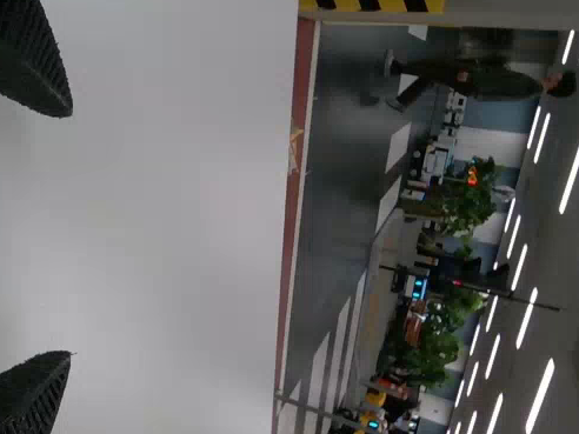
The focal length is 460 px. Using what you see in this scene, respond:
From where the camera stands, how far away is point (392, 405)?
9.352 meters

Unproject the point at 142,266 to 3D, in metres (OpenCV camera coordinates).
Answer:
(-0.109, 0.037, 0.336)

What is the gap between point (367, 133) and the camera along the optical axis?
203.41 inches

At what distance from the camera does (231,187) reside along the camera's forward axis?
444 millimetres

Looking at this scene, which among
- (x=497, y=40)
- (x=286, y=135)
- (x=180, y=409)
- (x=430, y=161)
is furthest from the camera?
(x=497, y=40)

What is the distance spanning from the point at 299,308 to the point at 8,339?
3.909 m

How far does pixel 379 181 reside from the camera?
6399 mm

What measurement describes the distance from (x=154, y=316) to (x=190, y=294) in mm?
52

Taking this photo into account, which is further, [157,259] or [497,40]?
[497,40]

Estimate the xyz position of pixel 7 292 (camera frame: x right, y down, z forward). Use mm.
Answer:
(-147, 39, 228)

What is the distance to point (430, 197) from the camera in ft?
29.897

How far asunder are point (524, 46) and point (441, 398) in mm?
8631

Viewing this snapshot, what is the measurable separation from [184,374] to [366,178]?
5283 mm

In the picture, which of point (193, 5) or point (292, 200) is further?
point (292, 200)

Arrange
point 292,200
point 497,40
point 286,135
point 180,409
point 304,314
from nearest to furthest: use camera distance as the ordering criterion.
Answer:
point 180,409 → point 286,135 → point 292,200 → point 304,314 → point 497,40

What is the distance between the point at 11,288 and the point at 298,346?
13.835ft

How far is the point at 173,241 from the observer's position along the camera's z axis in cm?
36.7

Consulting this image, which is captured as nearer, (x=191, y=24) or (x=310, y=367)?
(x=191, y=24)

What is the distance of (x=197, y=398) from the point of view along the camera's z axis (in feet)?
1.530

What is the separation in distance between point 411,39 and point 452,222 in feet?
12.309

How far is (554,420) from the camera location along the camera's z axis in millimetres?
5487

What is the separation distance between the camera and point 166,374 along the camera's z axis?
0.401 metres

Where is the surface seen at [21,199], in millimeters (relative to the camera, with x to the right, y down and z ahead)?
(-136, -9, 226)
